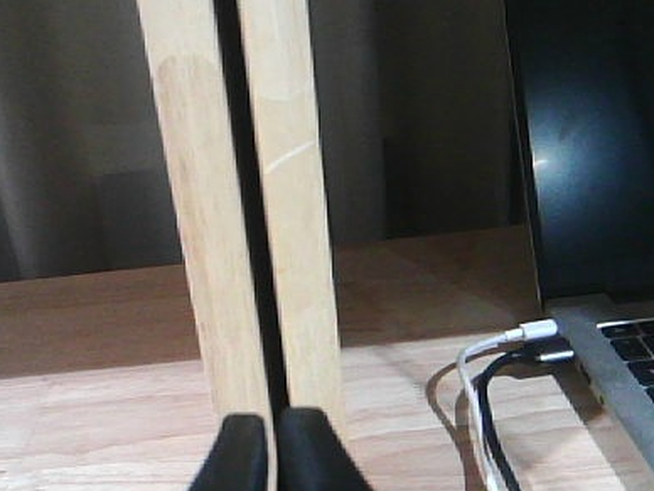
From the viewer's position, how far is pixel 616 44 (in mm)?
454

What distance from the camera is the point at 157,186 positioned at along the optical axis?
647 millimetres

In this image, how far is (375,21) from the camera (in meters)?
0.583

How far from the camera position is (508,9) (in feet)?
1.490

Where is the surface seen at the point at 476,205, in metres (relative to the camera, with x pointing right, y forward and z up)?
(0.112, 0.641, 0.030)

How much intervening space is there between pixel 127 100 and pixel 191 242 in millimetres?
448

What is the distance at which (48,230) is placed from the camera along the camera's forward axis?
2.083 ft

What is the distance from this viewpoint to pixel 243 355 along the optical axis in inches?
8.40

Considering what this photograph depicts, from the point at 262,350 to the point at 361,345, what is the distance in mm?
245

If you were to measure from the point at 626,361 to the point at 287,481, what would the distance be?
1.087 feet

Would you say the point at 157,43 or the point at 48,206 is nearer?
the point at 157,43

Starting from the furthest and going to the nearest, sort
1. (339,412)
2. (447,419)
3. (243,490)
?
1. (447,419)
2. (339,412)
3. (243,490)

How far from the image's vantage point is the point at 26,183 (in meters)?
0.616

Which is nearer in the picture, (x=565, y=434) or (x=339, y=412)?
(x=339, y=412)

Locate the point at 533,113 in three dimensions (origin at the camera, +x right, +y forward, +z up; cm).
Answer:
(10.9, 45.3, 7.0)

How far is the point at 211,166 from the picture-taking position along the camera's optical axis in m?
0.190

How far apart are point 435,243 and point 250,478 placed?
48.1cm

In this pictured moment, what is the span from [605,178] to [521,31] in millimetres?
90

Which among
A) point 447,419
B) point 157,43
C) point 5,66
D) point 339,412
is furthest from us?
point 5,66

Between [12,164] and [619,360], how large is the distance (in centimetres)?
43.9

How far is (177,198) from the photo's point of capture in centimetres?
19.4

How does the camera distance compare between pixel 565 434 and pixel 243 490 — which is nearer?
pixel 243 490

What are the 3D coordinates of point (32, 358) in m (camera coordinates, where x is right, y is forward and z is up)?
(-0.170, 0.472, -0.065)
